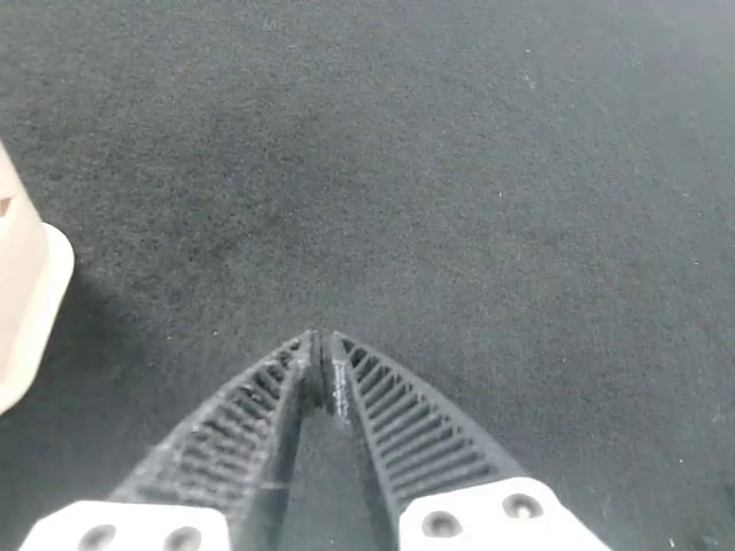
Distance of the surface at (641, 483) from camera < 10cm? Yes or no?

No.

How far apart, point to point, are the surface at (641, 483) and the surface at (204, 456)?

My estimate is 15.8cm.

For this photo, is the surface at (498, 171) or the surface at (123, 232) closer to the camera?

The surface at (123, 232) is nearer the lens.

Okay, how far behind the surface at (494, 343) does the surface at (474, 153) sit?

Depth difference is 4.0cm.

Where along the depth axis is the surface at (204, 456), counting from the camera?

9.3cm.

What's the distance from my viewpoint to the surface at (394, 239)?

About 20.3cm from the camera.

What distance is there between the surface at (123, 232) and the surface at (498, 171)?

It comes to 15.4cm.

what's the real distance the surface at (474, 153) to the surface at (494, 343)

Around 8.8cm.

